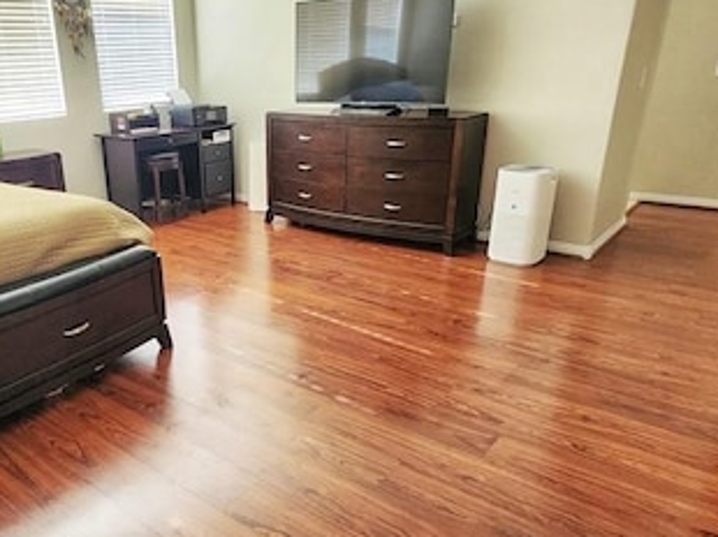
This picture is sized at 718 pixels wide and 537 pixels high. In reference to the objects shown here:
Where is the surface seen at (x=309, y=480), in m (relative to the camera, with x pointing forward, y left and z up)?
(1.77, 0.17, -0.66)

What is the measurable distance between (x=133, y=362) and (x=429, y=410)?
4.15 ft

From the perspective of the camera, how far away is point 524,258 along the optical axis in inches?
150

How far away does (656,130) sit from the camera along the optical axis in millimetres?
5430

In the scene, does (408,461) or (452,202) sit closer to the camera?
(408,461)

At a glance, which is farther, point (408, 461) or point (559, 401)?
point (559, 401)

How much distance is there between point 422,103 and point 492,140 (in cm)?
53

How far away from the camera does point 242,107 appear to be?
510cm

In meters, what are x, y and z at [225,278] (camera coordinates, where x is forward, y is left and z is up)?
(3.42, 0.83, -0.07)

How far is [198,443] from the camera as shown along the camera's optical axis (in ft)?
6.20

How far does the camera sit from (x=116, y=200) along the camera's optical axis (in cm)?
452

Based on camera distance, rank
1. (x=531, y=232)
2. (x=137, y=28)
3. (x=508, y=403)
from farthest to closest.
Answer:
(x=137, y=28)
(x=531, y=232)
(x=508, y=403)

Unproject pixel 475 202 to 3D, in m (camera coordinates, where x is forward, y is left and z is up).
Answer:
(4.20, -0.71, 0.42)

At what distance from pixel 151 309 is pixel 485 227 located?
2.56 metres

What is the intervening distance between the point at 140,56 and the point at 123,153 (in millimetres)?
956

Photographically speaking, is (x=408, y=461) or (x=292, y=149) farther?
(x=292, y=149)

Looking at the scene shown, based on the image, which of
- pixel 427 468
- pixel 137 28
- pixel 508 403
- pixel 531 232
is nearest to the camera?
pixel 427 468

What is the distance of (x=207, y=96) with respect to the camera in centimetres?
527

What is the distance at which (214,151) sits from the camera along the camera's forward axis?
16.1 feet

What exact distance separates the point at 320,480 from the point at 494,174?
285 cm

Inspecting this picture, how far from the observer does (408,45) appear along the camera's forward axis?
12.7ft

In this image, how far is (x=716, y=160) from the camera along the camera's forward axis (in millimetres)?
5271

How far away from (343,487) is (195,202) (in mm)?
3766
